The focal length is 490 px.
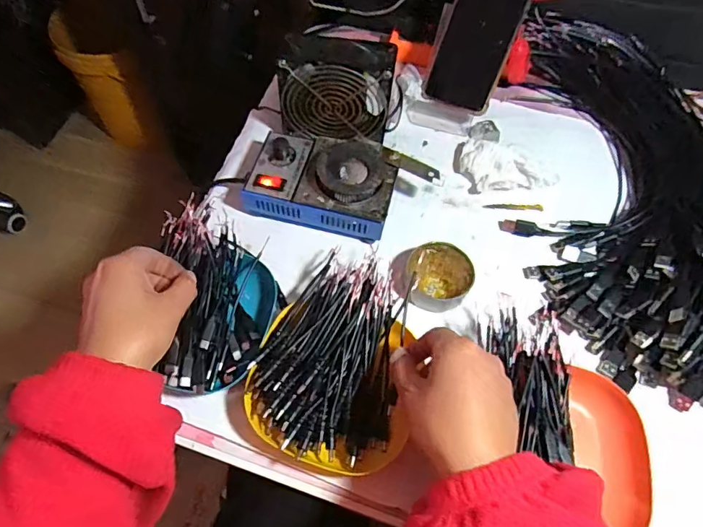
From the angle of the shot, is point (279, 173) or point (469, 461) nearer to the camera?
point (469, 461)

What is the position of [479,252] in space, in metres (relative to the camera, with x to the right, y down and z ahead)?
(0.131, -0.012, 0.518)

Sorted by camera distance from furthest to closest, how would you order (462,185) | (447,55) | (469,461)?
(447,55) → (462,185) → (469,461)

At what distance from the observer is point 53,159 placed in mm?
1333

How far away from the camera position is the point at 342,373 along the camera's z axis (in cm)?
41.0

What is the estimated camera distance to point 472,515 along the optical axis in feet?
0.895

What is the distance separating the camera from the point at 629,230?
512 mm

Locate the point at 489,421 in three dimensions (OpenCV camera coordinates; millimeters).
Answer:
(86, 100, 315)

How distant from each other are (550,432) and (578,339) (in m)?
0.113

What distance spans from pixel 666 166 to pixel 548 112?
14.4cm

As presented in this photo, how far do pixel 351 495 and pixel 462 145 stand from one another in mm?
391

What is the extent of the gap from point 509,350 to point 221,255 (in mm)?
272

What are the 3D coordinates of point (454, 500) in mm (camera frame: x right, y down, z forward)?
(58, 136, 285)

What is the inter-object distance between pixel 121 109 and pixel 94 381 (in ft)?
3.322

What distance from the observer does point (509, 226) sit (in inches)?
20.89

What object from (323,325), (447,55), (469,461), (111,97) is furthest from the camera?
(111,97)

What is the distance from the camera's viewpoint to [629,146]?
0.579 meters

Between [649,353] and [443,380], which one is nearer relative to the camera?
[443,380]

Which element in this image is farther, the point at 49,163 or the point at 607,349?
the point at 49,163

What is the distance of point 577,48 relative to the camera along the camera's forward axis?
0.615 m

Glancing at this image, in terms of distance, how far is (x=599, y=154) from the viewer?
1.916 ft

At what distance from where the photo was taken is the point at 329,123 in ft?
1.776

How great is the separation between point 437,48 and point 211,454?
0.503 meters
